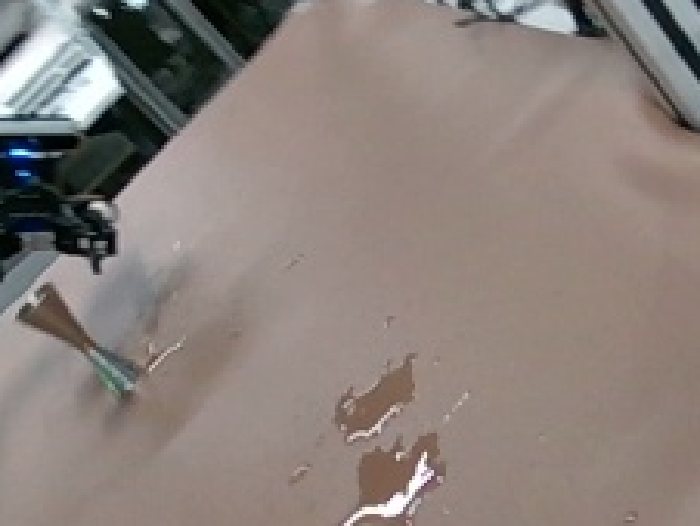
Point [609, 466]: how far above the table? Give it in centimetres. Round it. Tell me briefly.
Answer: It's 0 centimetres up.
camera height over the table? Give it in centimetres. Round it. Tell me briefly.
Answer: It's 34 centimetres up.
